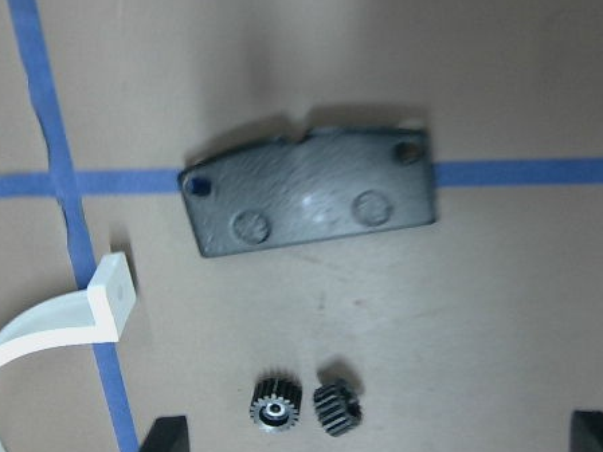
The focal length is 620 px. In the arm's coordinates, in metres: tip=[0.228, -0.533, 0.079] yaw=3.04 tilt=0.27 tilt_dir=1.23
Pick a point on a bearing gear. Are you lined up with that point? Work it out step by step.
Bearing gear: at (274, 408)
Going straight down, the gripper lands at: (374, 267)
Offset right in the image ≈ -0.042 m
Offset up in the image ≈ -0.069 m
Image right, in the arm's axes = (cos(yaw), sin(yaw)) = (cos(3.04), sin(3.04)) = (-0.995, 0.101)
Image up, in the arm's axes = (-sin(yaw), cos(yaw)) = (-0.101, -0.995)
Move = offset right * image right + offset up * image up = -0.042 * (-0.995, 0.101) + (-0.069) * (-0.101, -0.995) = (0.049, 0.064) m
Goal = tip + move = (0.228, -0.533) + (0.049, 0.064) = (0.277, -0.469) m
Length of the move = sqrt(0.049^2 + 0.064^2) = 0.081 m
Lined up (within 0.02 m)? 0.081 >= 0.02, so no
